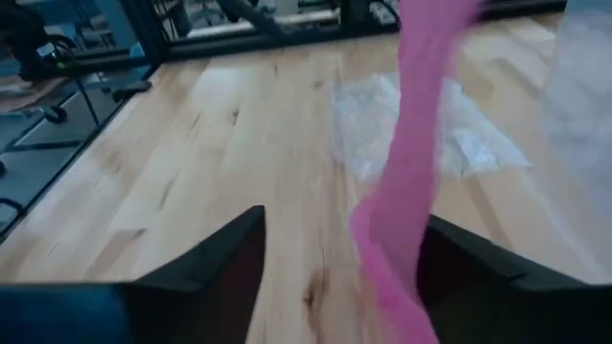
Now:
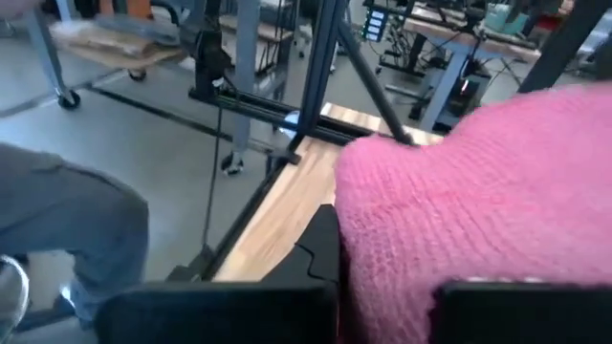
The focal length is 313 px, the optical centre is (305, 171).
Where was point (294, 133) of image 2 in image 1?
[148, 66]
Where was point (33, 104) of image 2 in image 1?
out of view
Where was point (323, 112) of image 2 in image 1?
[186, 38]
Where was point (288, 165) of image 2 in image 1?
[136, 94]
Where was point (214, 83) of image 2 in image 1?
[41, 53]
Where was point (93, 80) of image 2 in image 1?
[15, 140]
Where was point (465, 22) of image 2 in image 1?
out of view
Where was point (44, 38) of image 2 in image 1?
out of view
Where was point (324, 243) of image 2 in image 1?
on the gripper
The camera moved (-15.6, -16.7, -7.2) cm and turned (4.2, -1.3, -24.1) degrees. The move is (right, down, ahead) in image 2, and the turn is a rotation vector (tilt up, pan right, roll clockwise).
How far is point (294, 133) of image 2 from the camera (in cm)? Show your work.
Match in image 1: (148, 66)
Lens distortion: small
With the camera's turn undone = (148, 66) rotated by (-4.2, 1.3, 24.1) degrees = (210, 40)
Disparity in y = 40 - 133 = -93 px
Pixels from centre = 40 - 171 = -131 px
Depth = (focal length * move down - pixels from centre * move ahead) / disparity = (313 * (-16.7) - (-131) * (-7.2)) / (-93) = (-5227.1 - 943.2) / (-93) = -6170.3 / (-93) = 66.3 cm
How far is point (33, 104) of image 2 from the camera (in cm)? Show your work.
Match in image 1: out of view, so can't triangulate
Depth: about 184.2 cm
